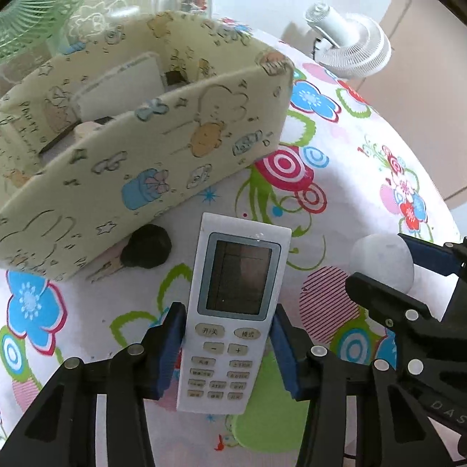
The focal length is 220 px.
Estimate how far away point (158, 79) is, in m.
0.15
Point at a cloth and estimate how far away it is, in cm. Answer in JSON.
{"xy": [348, 200], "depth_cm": 17.8}
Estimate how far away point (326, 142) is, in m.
0.19
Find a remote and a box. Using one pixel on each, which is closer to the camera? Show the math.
Remote: pixel (235, 316), depth ≈ 10.5 cm
Box: pixel (137, 143), depth ≈ 7.8 cm
Depths: 7.8 < 10.5
Closer to the camera: box
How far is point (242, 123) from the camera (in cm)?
10.6
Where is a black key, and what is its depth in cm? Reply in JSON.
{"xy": [147, 247], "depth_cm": 15.0}
